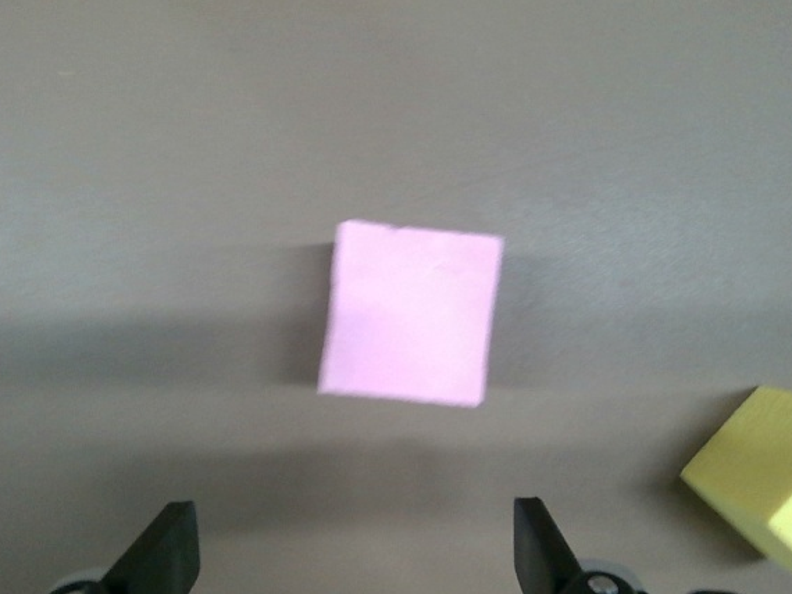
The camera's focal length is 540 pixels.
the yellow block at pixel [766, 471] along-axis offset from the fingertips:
53 millimetres
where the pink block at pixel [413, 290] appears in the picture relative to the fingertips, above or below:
above
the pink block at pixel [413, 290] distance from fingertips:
78 millimetres
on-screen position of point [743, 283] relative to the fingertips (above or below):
above
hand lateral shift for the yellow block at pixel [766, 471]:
right: 165 millimetres
